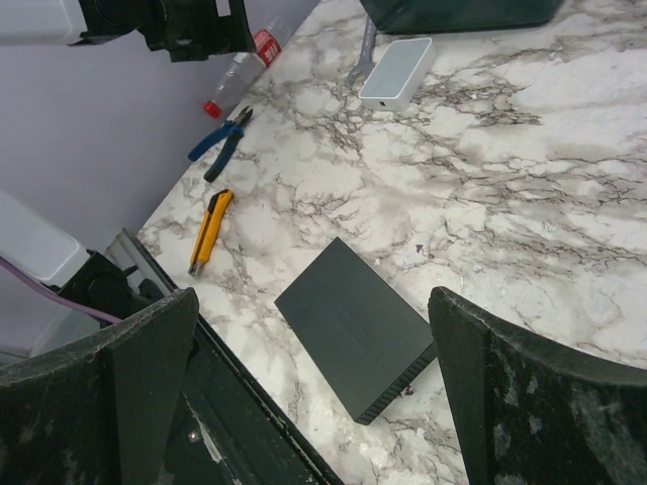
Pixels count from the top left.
I need the actual distance from the spot at pixel x=491, y=274 to the spot at pixel x=563, y=166, not the on-screen one.
Options: 120 mm | 262 mm | 575 mm
120 mm
I need the actual distance from the spot at pixel x=306, y=27 to the spot at pixel x=166, y=392, not the on-screen one.
Options: 786 mm | 546 mm
786 mm
I need the actual distance from the spot at pixel x=309, y=463 to the spot at pixel x=294, y=150, not the on-screen one.
Options: 1926 mm | 4170 mm | 889 mm | 411 mm
411 mm
Tell me if the spot at pixel x=166, y=392 is beyond 300 mm from the camera.
Options: No | Yes
No
Is the spot at pixel x=294, y=150 less than 800 mm away from where the picture was taken?
Options: Yes | No
Yes
Compute the depth of the spot at pixel x=30, y=231 in camera coordinates.
Options: 413 mm | 248 mm | 690 mm
413 mm
What is the distance between the camera and the spot at pixel x=306, y=27?
Options: 158 mm | 345 mm | 1654 mm | 756 mm
756 mm
